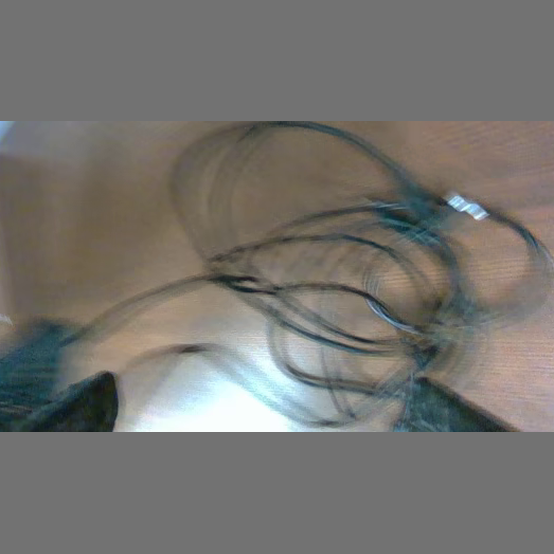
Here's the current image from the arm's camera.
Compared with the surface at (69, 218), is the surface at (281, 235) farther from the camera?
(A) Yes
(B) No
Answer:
(B)
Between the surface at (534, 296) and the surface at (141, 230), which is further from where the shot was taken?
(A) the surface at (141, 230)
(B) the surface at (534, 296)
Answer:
(A)
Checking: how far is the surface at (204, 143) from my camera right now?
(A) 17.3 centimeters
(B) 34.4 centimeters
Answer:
(B)
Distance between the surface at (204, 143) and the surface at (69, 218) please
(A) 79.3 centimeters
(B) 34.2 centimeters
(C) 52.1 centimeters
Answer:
(B)
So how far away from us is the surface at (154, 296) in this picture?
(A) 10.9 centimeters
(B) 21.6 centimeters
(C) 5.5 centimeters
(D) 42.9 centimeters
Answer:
(D)
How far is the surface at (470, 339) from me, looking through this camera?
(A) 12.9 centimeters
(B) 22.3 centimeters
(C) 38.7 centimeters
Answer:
(B)
